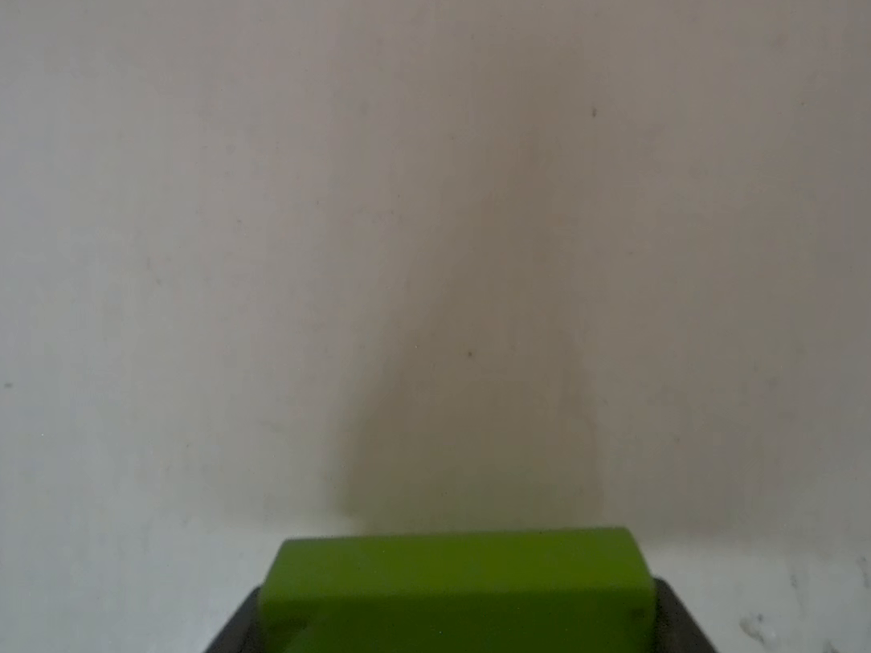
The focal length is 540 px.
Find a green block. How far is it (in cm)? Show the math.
Location: (448, 642)
Opposite edges: (265, 649), (651, 635)
Apparent size = √((651 - 265)² + (649 - 635)²) = 386 px
Actual size ≈ 5.7 cm
Distance from the camera = focal length · actual size / apparent size = 540 · 5.7 / 386 = 8.0 cm
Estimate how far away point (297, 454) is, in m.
0.114
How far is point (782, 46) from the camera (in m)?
0.114
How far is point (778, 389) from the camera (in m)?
0.115
